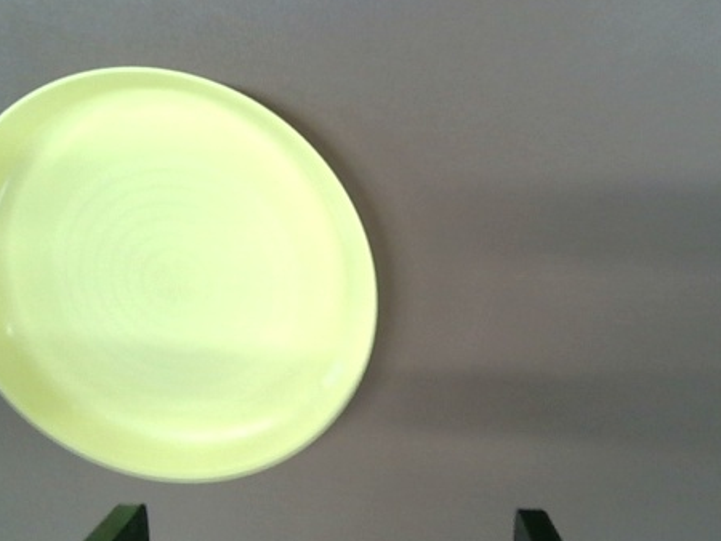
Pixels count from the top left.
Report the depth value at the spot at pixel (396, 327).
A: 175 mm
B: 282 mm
B
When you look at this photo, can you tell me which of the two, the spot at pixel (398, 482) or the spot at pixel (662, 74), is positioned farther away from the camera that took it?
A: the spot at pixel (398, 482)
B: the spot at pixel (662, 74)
A
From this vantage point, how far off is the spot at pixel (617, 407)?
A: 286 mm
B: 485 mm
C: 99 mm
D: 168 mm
A
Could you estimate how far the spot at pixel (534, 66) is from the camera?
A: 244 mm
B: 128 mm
A
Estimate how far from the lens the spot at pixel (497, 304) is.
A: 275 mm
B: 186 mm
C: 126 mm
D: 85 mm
A
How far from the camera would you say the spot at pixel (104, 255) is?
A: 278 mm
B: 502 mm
A
